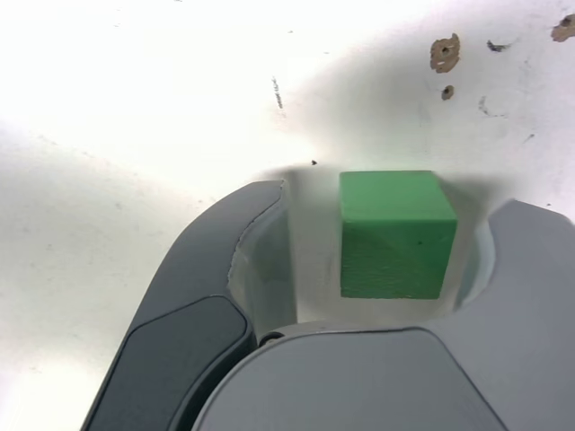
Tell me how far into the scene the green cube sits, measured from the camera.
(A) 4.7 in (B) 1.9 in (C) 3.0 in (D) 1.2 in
A
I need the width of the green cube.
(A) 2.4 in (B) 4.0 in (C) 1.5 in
C
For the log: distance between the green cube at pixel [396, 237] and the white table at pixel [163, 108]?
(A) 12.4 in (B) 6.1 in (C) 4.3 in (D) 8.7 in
C
